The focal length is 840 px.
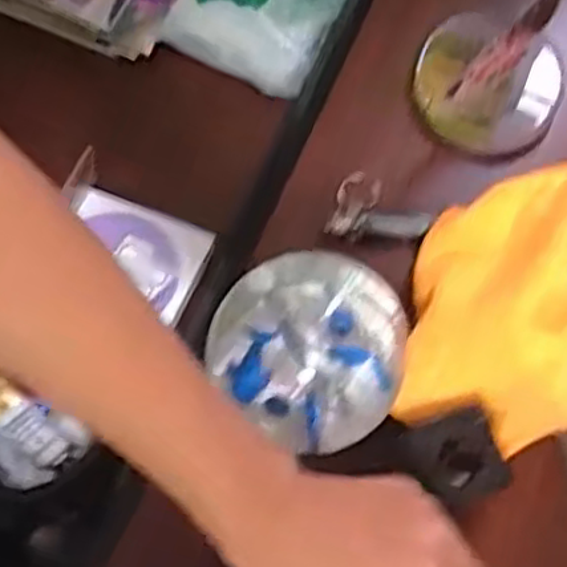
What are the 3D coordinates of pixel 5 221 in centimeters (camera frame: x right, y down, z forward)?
(-9.9, -2.3, 31.0)

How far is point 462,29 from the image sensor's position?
1.782 ft

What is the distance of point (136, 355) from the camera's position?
336 mm

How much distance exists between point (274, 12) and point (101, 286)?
1.084 feet

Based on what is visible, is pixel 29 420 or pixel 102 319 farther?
pixel 29 420

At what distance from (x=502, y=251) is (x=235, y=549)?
0.214 metres

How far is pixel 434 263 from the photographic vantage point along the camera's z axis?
472 mm

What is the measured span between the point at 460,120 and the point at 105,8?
275mm

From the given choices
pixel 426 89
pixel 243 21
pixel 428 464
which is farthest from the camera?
pixel 243 21

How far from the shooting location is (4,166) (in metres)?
0.308

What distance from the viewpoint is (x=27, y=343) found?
12.93 inches

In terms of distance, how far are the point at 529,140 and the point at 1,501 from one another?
1.479ft

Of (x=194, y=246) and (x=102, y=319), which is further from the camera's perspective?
(x=194, y=246)

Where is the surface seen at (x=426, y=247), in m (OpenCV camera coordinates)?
(0.084, -0.021, 0.486)

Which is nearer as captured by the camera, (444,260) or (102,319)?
(102,319)

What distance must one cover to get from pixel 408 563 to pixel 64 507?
371 millimetres

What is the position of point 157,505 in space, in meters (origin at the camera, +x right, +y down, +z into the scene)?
(-0.094, 0.166, 0.653)

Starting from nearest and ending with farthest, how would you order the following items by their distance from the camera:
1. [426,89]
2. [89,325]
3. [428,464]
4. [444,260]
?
[89,325] < [428,464] < [444,260] < [426,89]

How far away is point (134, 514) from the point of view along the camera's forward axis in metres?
0.651

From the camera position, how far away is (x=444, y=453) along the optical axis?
0.409 metres

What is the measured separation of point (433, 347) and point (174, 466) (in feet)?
0.499

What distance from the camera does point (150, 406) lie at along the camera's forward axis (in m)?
0.340

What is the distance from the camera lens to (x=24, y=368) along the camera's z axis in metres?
0.333
